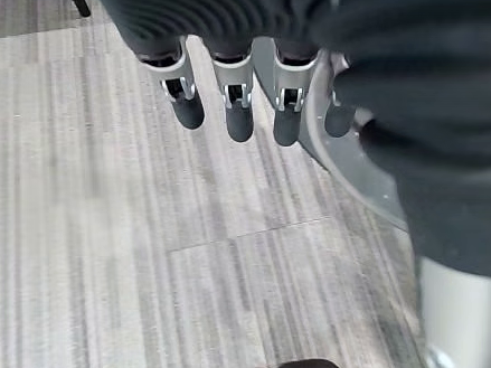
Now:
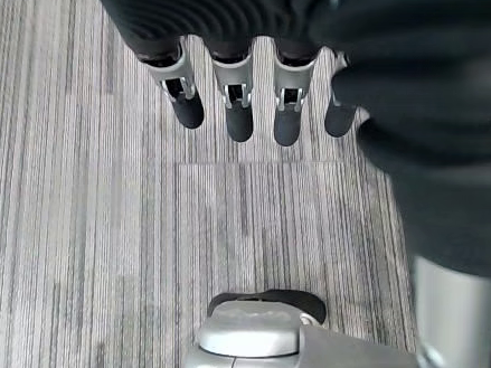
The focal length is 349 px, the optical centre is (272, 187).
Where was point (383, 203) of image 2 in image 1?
[375, 251]
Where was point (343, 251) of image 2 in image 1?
[348, 308]
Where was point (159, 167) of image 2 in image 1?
[152, 258]
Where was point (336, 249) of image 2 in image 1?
[340, 308]
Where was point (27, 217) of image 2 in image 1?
[28, 336]
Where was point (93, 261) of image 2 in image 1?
out of view
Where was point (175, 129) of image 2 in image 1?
[162, 219]
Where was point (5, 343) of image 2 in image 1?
out of view
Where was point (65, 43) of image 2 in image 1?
[48, 158]
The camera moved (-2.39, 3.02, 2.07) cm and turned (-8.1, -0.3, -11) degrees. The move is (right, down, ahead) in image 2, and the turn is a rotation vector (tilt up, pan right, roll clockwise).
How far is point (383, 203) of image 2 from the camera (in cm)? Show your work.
Same point in image 1: (375, 251)
Lens distortion: small
With the camera's turn undone = (375, 251) rotated by (8.1, 0.3, 11) degrees = (366, 220)
Disparity in x = 366 - 383 = -17 px
Pixels from centre = 366 - 272 = 94 px
Depth = (focal length * move right - pixels from centre * move ahead) / disparity = (349 * (-2.39) - 94 * 2.07) / (-17) = (-834.11 - 194.58) / (-17) = -1028.69 / (-17) = 60.5 cm
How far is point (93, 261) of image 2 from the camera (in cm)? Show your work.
Same point in image 1: out of view, so can't triangulate
Depth by eye ≈ 56.8 cm
